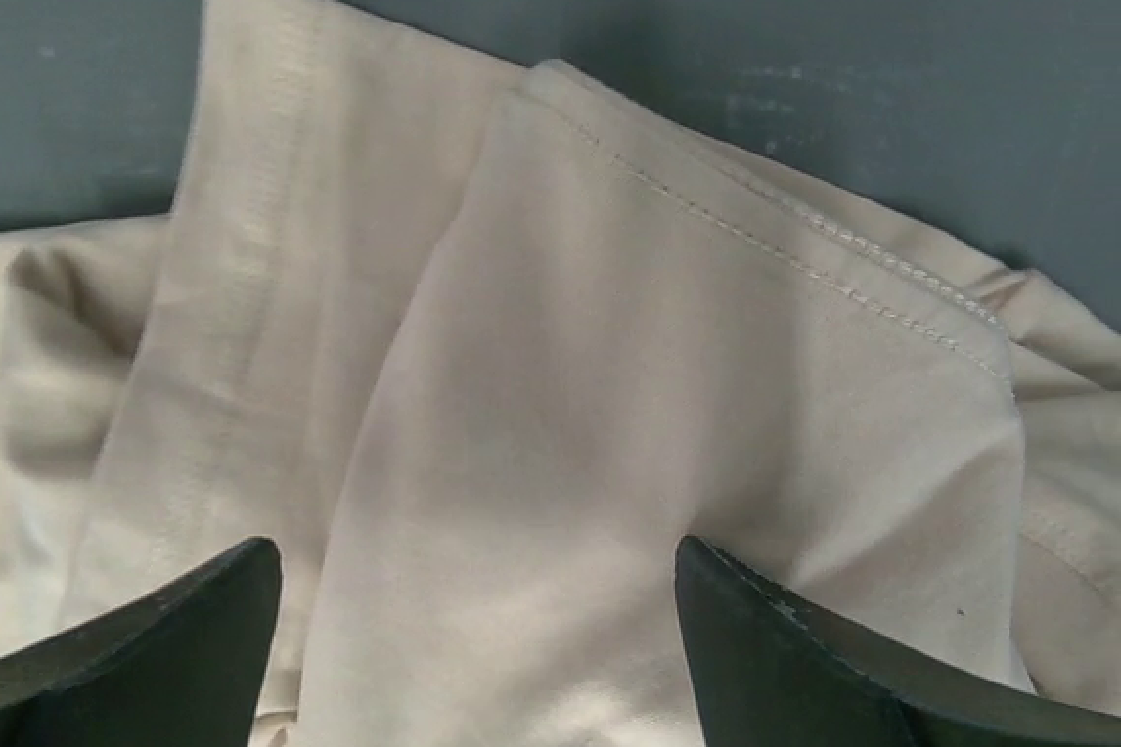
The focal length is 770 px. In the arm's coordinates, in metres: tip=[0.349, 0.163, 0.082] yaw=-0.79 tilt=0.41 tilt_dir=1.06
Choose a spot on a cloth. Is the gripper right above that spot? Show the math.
Cloth: at (466, 331)
Where the gripper would land: (480, 531)
Gap right in the image ≈ -0.004 m
Gap up in the image ≈ 0.038 m
Image right, in the arm's axes = (cos(yaw), sin(yaw)) = (cos(-0.79), sin(-0.79)) = (0.704, -0.710)
Image up, in the arm's axes = (-sin(yaw), cos(yaw)) = (0.710, 0.704)
Move = gap right · image right + gap up · image up = -0.004 · (0.704, -0.710) + 0.038 · (0.710, 0.704) = (0.024, 0.030) m
New position = tip + move = (0.349, 0.163) + (0.024, 0.030) = (0.373, 0.193) m
Distance to move = √(0.024² + 0.030²) = 0.038 m
Lined up (within 0.02 m)? 0.038 ≥ 0.02, so no
